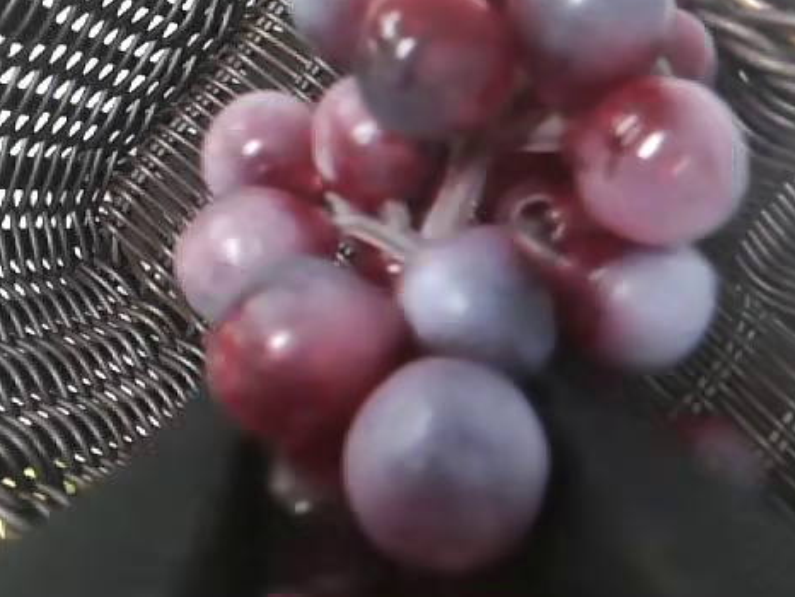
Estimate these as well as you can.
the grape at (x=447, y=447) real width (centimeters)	2
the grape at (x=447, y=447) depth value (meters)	0.08
